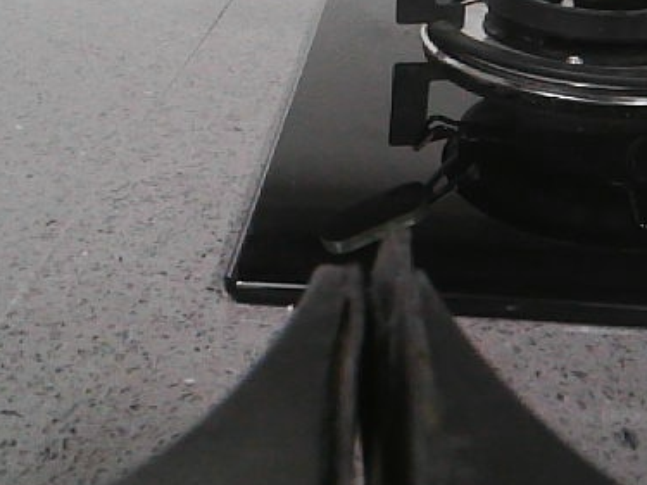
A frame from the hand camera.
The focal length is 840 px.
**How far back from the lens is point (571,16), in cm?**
I'd estimate 38.5 cm.

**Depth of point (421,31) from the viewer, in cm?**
Around 44.9 cm.

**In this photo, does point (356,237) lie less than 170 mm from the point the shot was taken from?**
no

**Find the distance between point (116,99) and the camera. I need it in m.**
Maybe 0.387 m.

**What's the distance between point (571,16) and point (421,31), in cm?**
Straight line: 9.1 cm.

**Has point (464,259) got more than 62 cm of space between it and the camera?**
no

